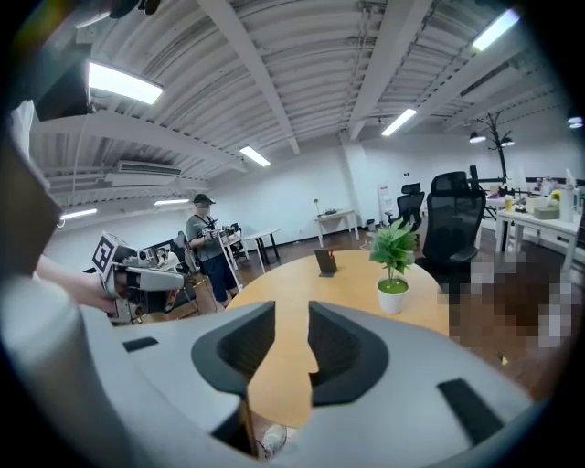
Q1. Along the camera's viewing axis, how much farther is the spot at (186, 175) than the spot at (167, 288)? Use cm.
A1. 329 centimetres

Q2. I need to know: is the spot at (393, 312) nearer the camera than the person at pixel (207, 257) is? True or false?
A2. True

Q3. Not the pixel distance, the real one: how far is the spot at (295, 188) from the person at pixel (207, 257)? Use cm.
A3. 333 centimetres

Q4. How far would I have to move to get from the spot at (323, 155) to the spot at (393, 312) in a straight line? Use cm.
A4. 435 centimetres

